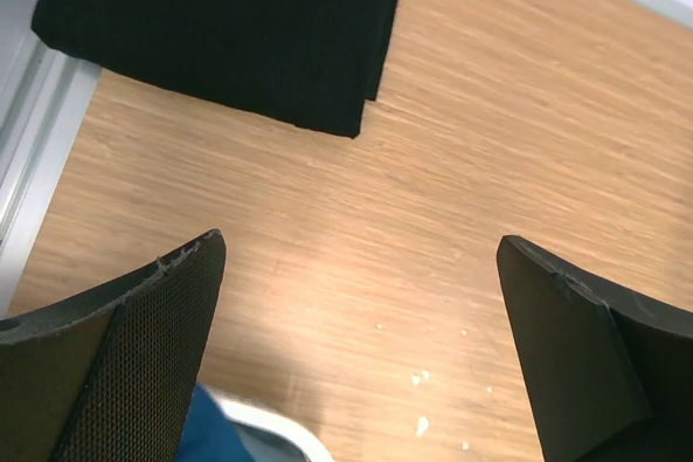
- the black cloth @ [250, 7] camera depth: 15.0 in
- required lateral move for the black cloth: left
